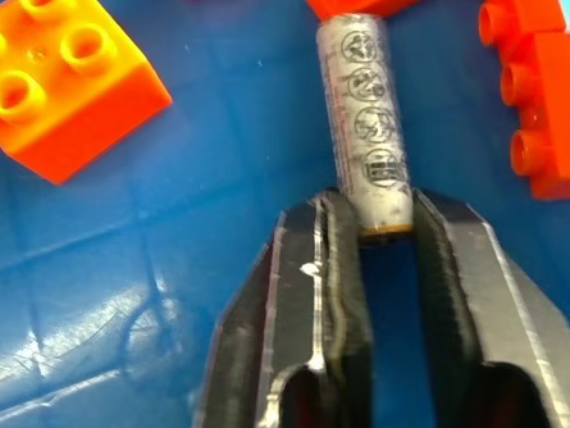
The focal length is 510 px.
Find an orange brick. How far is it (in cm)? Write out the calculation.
Pixel: (50, 73)
Opposite edges: (2, 4), (105, 147)
Apparent size = sqrt((105 - 2)^2 + (147 - 4)^2) = 176 px
True size: about 3.5 cm
Depth = focal length * true size / apparent size = 510 * 3.5 / 176 = 10.1 cm
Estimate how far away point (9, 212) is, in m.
0.10
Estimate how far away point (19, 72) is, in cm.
9.1
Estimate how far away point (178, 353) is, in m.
0.09
